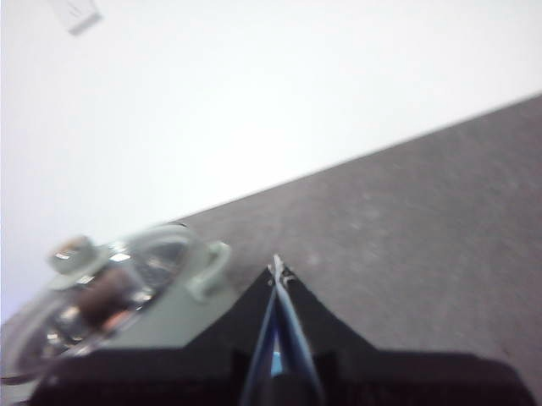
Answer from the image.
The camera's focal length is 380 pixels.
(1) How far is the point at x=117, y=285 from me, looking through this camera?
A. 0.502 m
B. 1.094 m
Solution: A
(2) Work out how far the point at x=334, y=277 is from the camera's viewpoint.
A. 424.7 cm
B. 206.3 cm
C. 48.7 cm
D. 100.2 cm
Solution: C
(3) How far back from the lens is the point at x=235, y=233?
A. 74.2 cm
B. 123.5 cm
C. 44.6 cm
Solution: A
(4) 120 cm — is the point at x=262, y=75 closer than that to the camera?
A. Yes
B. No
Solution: A
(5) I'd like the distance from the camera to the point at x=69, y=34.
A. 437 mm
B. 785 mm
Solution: B
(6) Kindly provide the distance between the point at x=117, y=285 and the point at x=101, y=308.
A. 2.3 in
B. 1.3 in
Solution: B
